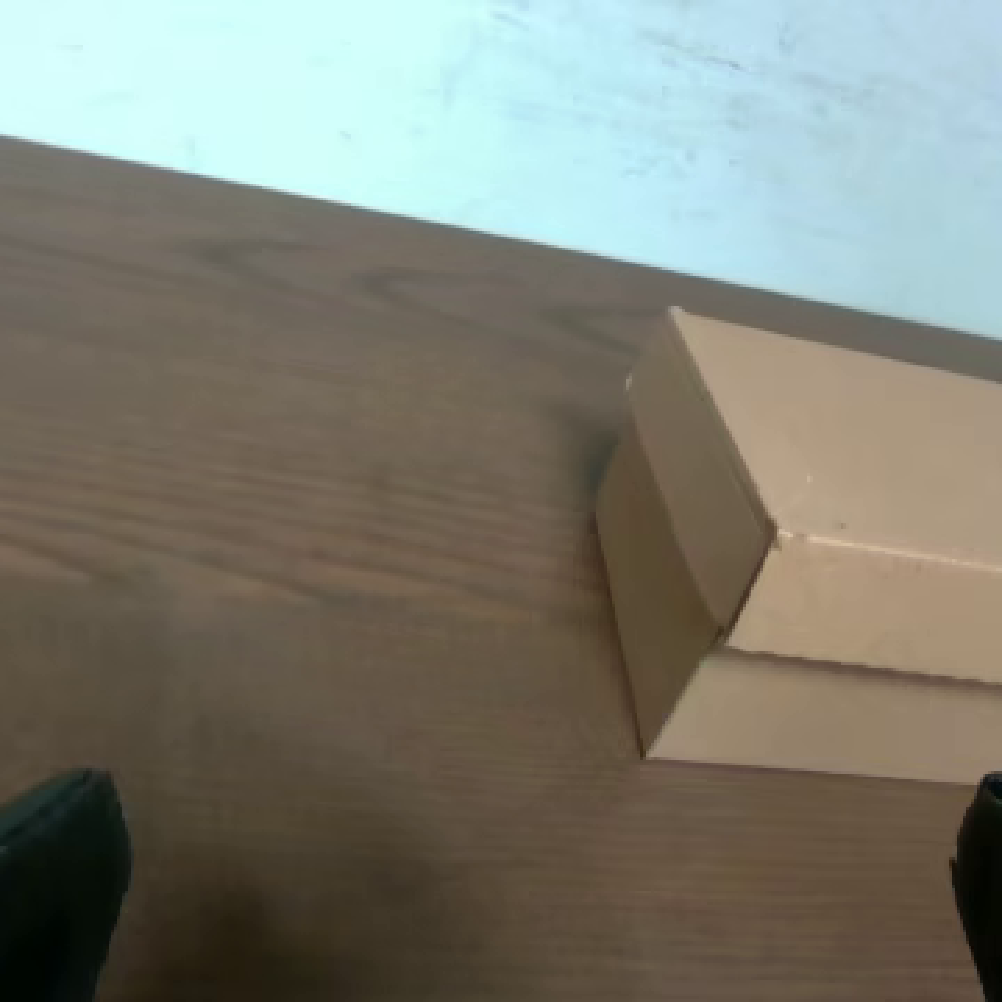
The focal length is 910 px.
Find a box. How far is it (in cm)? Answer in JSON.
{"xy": [933, 597], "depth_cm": 25.8}
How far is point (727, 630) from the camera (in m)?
0.255
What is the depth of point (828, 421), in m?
0.296
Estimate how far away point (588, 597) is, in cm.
35.7
